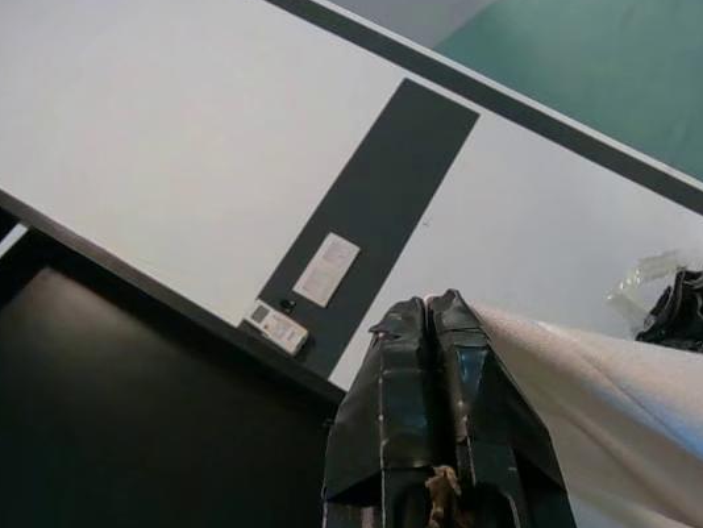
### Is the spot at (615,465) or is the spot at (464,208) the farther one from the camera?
spot at (464,208)

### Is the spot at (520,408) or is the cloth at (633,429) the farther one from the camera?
cloth at (633,429)

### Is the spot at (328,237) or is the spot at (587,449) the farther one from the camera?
spot at (328,237)

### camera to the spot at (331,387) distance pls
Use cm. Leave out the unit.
106.7

